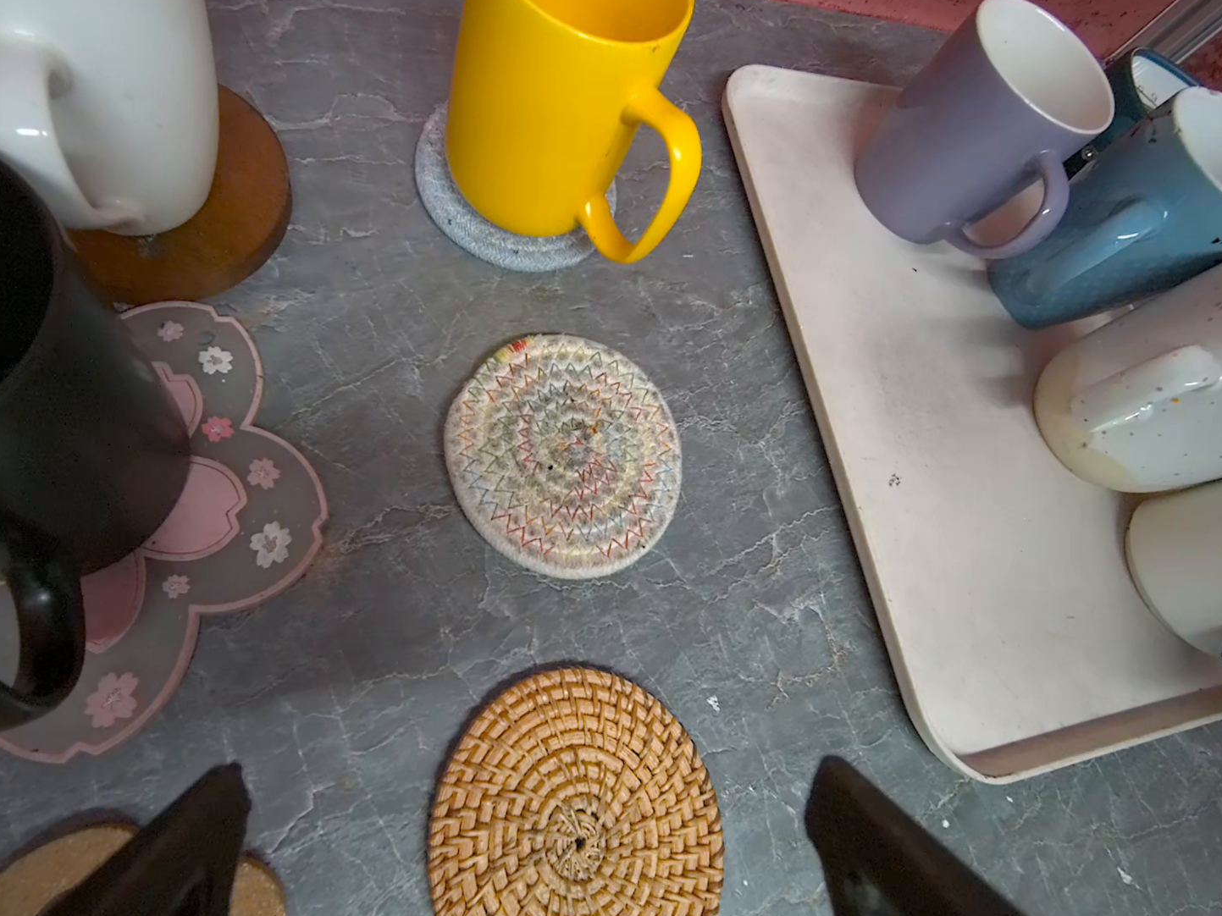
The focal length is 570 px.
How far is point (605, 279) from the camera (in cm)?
29.1
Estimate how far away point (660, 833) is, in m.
0.207
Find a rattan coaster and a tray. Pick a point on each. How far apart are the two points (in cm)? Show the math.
Rattan coaster: at (575, 863), depth ≈ 19.7 cm
Tray: at (1044, 673), depth ≈ 27.6 cm
Offset across the image ≈ 23.6 cm
Depth offset = 27.6 − 19.7 = 7.9 cm
Total distance = √(offset across the image² + depth offset²) = √(23.6² + 7.9²) = 24.9 cm
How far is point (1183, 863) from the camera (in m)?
0.263
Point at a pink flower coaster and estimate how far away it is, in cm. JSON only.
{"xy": [231, 549], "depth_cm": 20.5}
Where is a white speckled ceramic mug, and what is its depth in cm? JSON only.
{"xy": [1202, 391], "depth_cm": 25.7}
